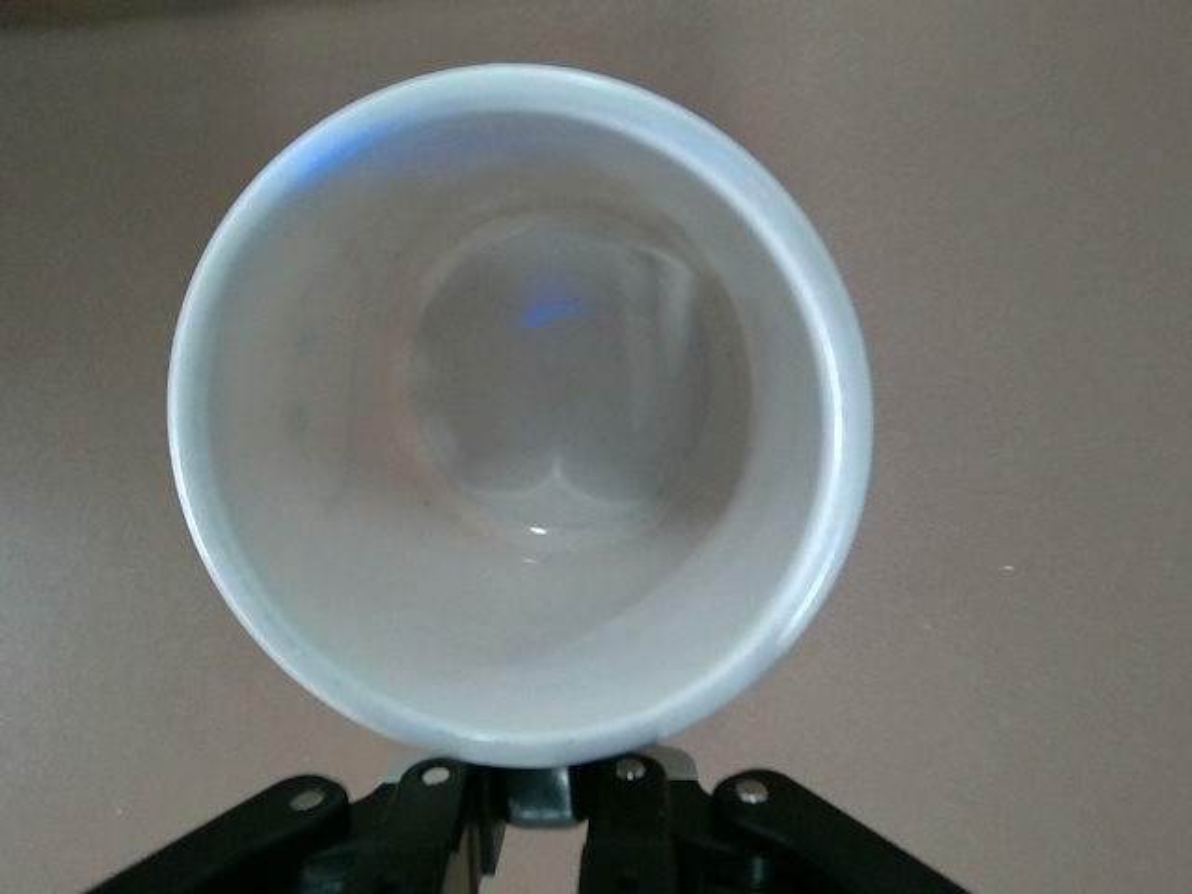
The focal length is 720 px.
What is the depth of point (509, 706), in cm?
10.9
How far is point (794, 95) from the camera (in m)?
0.170
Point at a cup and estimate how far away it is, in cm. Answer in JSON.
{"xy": [524, 418], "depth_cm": 18.2}
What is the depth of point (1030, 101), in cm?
16.7
